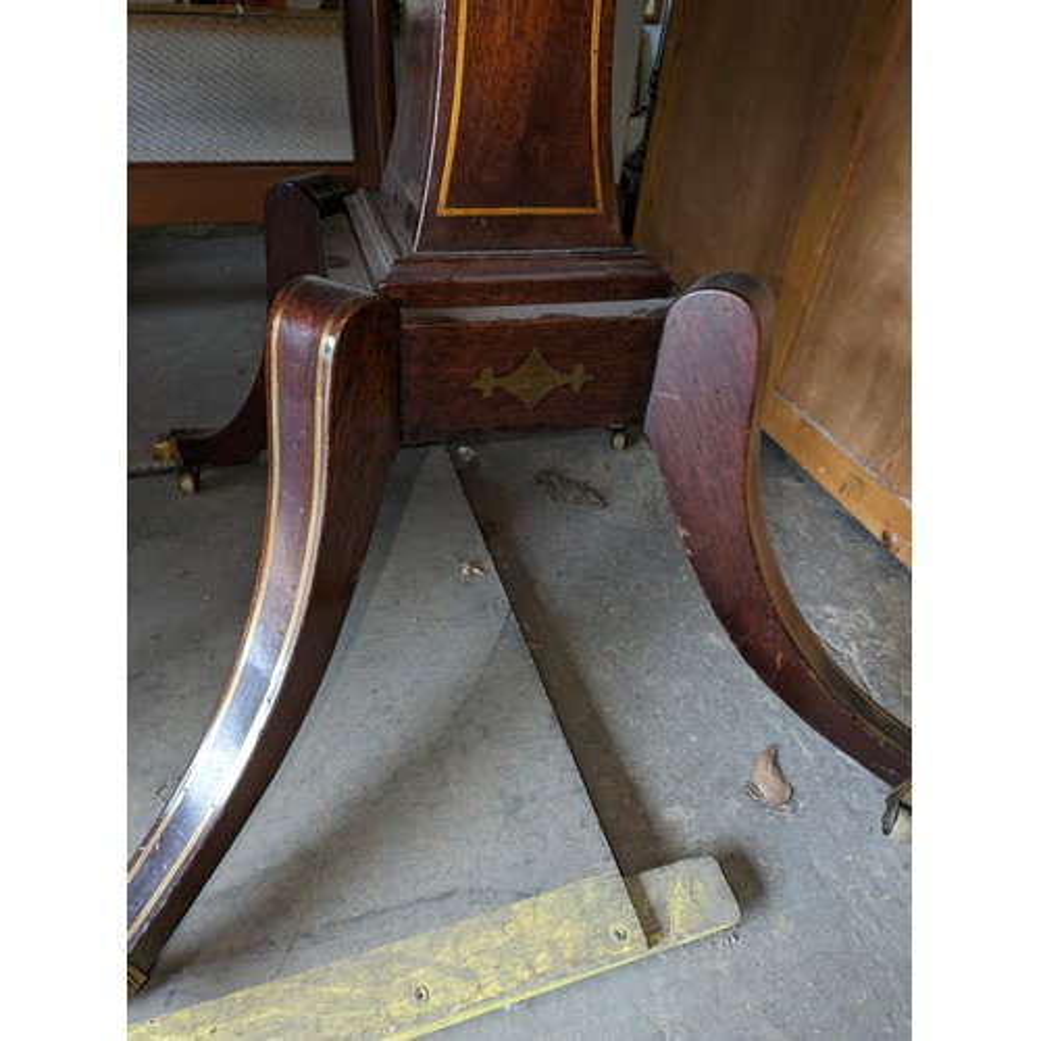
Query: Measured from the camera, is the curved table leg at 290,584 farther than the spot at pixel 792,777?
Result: Nope
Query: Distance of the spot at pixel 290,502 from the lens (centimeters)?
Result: The camera sees the spot at pixel 290,502 at a depth of 78.1 cm.
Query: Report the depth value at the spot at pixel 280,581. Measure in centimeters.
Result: From the viewpoint of this photo, the spot at pixel 280,581 is 79.6 cm away.
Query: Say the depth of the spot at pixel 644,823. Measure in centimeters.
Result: Looking through the camera, the spot at pixel 644,823 is about 100.2 cm away.
